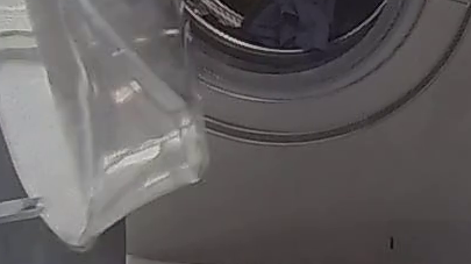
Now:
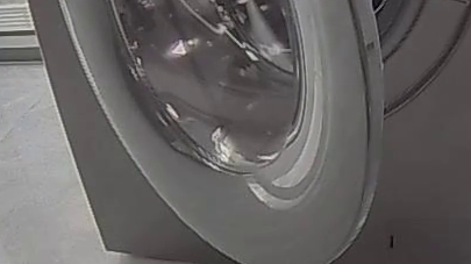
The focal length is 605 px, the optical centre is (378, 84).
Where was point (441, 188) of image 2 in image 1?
[441, 190]
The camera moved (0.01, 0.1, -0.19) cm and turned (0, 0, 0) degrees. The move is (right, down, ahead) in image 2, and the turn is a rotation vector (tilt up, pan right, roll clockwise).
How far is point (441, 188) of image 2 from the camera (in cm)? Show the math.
Same point in image 1: (441, 190)
Lens distortion: small
With the camera's turn undone = (441, 190) rotated by (0, 0, 0) degrees = (441, 190)
Parallax in y = 190 - 188 = 2 px, too small to triangulate
Depth by eye ≈ 74.4 cm
